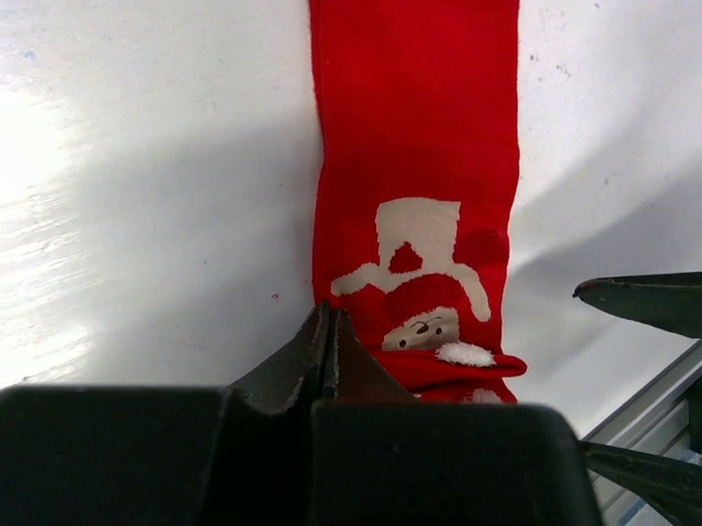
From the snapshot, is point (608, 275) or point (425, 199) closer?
point (425, 199)

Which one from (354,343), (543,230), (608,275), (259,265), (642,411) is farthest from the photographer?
(642,411)

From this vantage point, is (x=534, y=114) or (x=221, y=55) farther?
(x=534, y=114)

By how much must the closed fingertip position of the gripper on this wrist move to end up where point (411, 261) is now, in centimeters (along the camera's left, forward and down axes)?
(-2.9, 1.2, -1.9)

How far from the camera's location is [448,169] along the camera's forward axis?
0.527ft

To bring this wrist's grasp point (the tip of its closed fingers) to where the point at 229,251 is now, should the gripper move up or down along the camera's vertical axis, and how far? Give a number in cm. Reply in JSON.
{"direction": "up", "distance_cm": 2.2}

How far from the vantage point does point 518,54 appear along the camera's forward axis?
174 millimetres

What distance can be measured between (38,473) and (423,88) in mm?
152

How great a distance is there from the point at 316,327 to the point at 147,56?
0.088 metres

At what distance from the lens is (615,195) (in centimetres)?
21.9

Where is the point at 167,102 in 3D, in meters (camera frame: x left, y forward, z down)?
(0.051, 0.120, -0.046)

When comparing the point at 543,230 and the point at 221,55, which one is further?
the point at 543,230

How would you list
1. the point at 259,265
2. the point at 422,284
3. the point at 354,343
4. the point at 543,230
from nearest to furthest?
the point at 354,343, the point at 259,265, the point at 422,284, the point at 543,230

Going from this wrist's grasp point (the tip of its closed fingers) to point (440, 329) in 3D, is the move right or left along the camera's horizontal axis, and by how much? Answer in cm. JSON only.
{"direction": "right", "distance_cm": 4.2}

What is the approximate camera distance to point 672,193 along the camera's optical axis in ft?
0.793

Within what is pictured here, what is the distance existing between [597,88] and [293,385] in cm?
20.3

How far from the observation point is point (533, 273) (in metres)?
0.200

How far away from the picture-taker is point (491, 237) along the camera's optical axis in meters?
0.174

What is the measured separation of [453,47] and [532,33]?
0.047 metres

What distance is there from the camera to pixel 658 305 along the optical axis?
5.69 inches

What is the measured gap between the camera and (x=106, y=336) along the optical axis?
4.86 inches

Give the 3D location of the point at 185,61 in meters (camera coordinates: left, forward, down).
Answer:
(0.046, 0.121, -0.058)

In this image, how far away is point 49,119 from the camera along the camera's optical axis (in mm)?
109

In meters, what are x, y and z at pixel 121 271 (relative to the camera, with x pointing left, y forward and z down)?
(0.065, 0.122, 0.002)

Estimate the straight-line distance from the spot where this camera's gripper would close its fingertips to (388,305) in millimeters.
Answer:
23

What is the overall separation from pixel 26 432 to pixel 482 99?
0.169 m

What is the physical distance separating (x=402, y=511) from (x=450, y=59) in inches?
6.23
